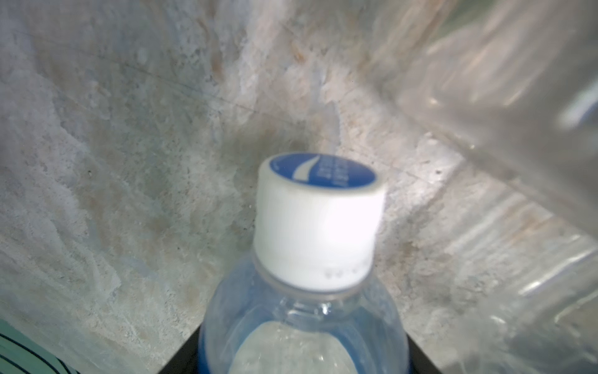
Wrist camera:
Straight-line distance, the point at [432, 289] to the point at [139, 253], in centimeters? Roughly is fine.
~16 cm

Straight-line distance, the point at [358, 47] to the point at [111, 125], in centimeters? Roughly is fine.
~10 cm

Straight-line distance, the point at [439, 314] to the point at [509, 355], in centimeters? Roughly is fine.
~4 cm

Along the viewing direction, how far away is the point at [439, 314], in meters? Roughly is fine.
~0.10 m

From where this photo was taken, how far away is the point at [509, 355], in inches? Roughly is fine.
~4 in

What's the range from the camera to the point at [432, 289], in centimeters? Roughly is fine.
~9 cm

